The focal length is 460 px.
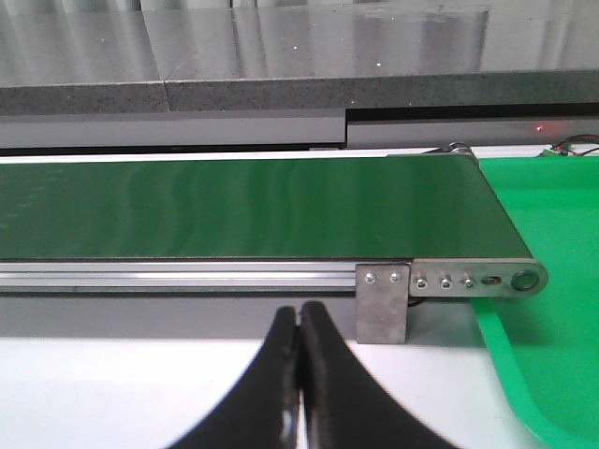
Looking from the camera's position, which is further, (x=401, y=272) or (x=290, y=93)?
(x=290, y=93)

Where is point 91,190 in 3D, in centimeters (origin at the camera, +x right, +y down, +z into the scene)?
(-16.9, -1.9, 38.3)

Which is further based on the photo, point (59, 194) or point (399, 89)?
point (399, 89)

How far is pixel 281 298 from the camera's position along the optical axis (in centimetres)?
36.5

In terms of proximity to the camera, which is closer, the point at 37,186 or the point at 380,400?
the point at 380,400

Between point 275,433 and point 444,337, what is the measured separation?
0.936 feet

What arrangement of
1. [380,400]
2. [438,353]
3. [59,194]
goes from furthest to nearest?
[59,194], [438,353], [380,400]

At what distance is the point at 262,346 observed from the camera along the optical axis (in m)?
0.091

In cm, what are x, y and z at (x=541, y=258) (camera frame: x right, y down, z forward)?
(20.2, 3.7, 38.4)

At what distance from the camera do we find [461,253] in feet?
0.939

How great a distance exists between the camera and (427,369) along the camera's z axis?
0.299 meters

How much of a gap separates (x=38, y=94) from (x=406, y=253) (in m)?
0.506

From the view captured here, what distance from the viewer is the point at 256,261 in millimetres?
294

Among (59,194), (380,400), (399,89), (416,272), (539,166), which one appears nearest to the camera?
(380,400)

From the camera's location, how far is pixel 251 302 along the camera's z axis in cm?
36.3

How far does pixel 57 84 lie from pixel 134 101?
9.3 cm

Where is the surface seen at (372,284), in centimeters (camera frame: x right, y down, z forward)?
(4.8, 4.5, 29.2)

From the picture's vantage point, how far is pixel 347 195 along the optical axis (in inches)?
13.99

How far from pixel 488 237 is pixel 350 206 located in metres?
0.096

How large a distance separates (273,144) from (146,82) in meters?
0.171

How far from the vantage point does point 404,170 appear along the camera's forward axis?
1.271 feet

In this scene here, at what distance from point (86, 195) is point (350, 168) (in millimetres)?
218

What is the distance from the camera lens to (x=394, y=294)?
0.295 m
